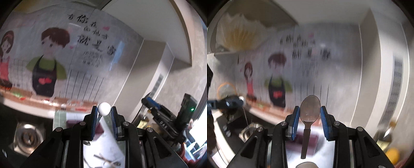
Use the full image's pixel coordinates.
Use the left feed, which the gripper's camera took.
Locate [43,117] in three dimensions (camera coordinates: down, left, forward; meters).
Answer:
(0.189, 0.377, 0.370)

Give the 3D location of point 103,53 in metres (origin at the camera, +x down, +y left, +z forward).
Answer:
(-0.192, 0.001, 0.424)

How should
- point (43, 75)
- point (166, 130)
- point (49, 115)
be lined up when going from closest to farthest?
point (166, 130) < point (43, 75) < point (49, 115)

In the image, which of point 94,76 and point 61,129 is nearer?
point 61,129

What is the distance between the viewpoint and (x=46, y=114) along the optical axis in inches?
15.86

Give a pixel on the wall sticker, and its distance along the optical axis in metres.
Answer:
(49, 62), 0.332 metres

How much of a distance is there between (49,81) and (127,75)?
0.525 metres

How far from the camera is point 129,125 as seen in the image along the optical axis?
0.242 ft

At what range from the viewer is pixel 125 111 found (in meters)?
0.533

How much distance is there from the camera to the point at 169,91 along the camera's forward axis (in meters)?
0.426

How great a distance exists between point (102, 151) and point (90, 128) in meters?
0.417

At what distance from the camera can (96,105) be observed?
1.956 ft

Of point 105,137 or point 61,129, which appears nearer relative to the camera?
point 61,129

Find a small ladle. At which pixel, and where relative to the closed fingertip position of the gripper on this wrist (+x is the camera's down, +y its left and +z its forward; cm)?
(104, 109), offset (-0.1, -0.1, -1.2)

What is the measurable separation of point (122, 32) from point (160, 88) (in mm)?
478

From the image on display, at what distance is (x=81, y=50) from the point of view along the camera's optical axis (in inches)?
14.61

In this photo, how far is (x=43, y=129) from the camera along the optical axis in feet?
0.976

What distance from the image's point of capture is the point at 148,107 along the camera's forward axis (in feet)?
0.598

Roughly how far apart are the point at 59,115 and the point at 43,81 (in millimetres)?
245
